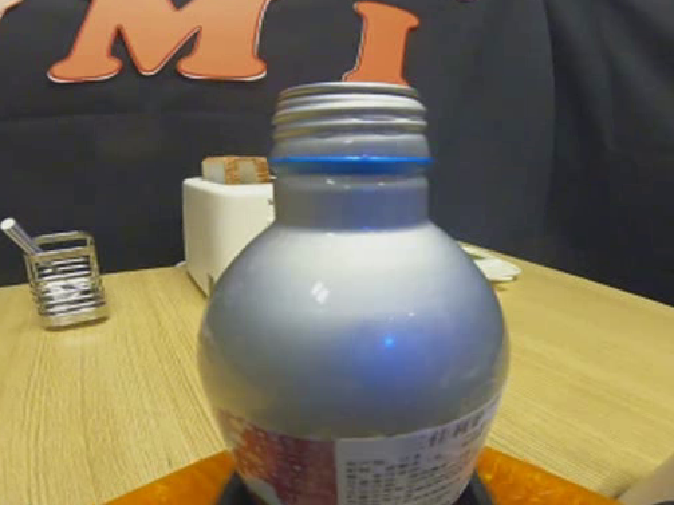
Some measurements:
Depth estimate for the round-bellied silver metal bottle located at [351, 334], please. Measure in centimeters. Digits only.
7.1
How far is the spot at [180, 265] from me, looking through this camera? Measure in centimeters. Digits only.
53.6
For this photo, is the spot at [503, 480] or the spot at [469, 212] closer to the camera?
spot at [503, 480]
Which object has the greater depth, the spot at [666, 320] or the spot at [22, 410]?
spot at [666, 320]
What depth would a depth sensor at the camera report for the spot at [308, 66]? Measure in centimeters. Digits only.
55.0
Give me the range from the camera to the spot at [26, 126]. Measure in centimeters. Digits only.
44.2
Next, the distance between the round-bellied silver metal bottle located at [351, 334] and the spot at [26, 126]. Measure in centimeters. Digits only.
58.6
